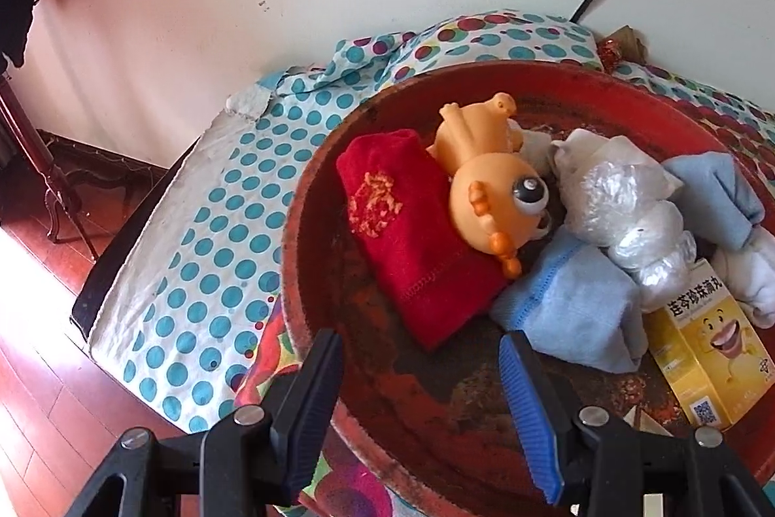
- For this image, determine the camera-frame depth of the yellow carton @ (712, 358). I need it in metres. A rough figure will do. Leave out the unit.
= 0.15
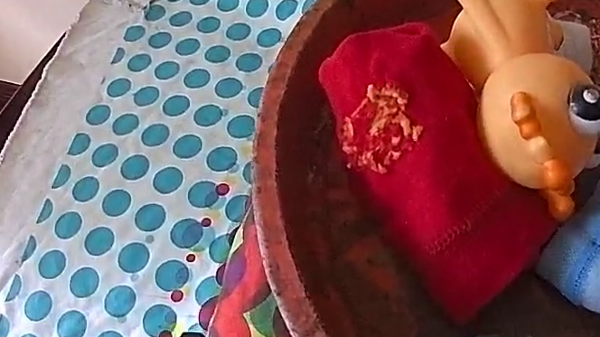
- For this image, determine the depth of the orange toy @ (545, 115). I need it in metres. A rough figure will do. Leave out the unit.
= 0.16
